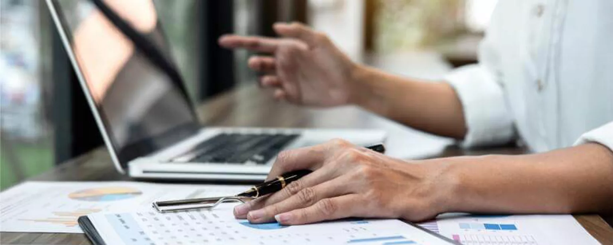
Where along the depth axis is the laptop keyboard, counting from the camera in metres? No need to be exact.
Roughly 1.3 m.
